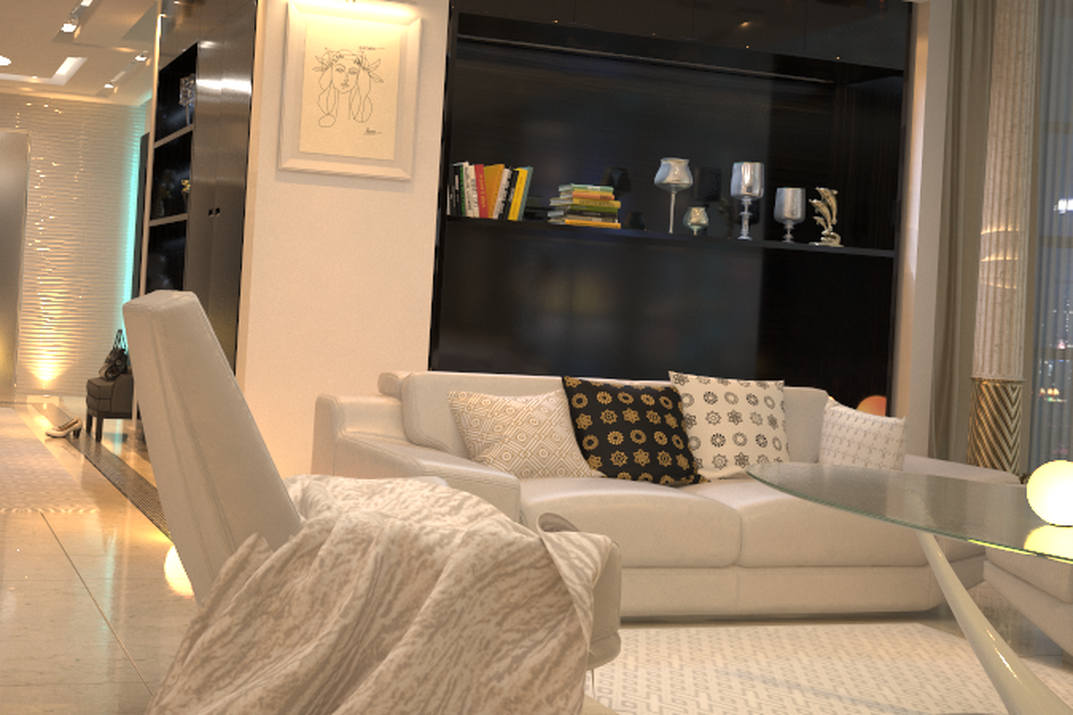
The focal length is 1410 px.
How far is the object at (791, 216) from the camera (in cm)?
732.5
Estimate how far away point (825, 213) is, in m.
7.046
